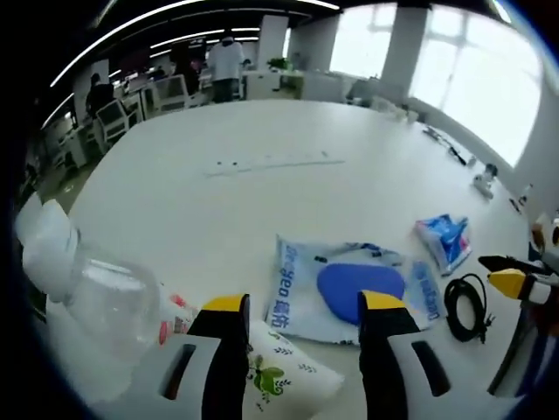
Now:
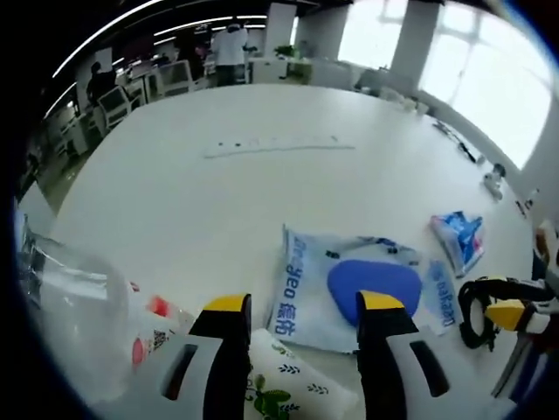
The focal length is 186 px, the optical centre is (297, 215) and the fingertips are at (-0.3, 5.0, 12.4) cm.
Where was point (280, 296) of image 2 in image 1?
[275, 294]
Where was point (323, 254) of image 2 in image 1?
[312, 259]
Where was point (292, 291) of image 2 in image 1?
[285, 290]
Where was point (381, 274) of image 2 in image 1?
[366, 275]
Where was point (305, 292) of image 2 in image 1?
[297, 291]
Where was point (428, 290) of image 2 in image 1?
[412, 288]
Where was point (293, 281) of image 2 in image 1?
[286, 281]
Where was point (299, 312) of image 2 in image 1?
[292, 308]
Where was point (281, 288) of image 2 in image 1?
[276, 288]
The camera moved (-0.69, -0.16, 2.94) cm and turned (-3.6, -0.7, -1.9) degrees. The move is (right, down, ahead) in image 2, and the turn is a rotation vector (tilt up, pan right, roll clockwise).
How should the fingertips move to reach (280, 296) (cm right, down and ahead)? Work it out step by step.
Match in image 1: (275, 294)
Lens distortion: small
Without the rotation = (275, 294) rotated by (3.6, 0.7, 1.9) degrees = (275, 280)
Parallax in y = 280 - 296 = -16 px
Pixels from centre = 280 - 215 = 65 px
Depth = (focal length × move down - pixels from centre × move ahead) / parallax = (186 × (-0.16) - 65 × 2.94) / (-16) = (-29.76 - 191.1) / (-16) = -220.86 / (-16) = 13.8 cm
Right of the camera ≈ -1.3 cm
Down from the camera ≈ 6.4 cm
From the fingertips = (right, down, depth) - fingertips = (-1.3, 6.4, 13.8) - (-0.3, 5.0, 12.4) = (-1.0, 1.4, 1.4) cm
Between the fingers? maybe
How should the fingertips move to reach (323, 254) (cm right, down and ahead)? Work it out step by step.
Match in image 1: (312, 259)
Lens distortion: small
Without the rotation = (312, 259) rotated by (3.6, 0.7, 1.9) degrees = (313, 247)
Parallax in x = 313 - 323 = -10 px
Pixels from centre = 313 - 297 = 16 px
Depth = (focal length × move right - pixels from centre × move ahead) / parallax = (186 × (-0.69) - 16 × 2.94) / (-10) = (-128.34 - 47.04) / (-10) = -175.38 / (-10) = 17.5 cm
Right of the camera = (x - centre x) × depth / focal length = (323 - 297) × 17.5 / 186 = 2.4 cm
Down from the camera = (y - centre y) × depth / focal length = (254 - 215) × 17.5 / 186 = 3.7 cm
From the fingertips = (right, down, depth) - fingertips = (2.4, 3.7, 17.5) - (-0.3, 5.0, 12.4) = (2.7, -1.3, 5.1) cm
Between the fingers? no
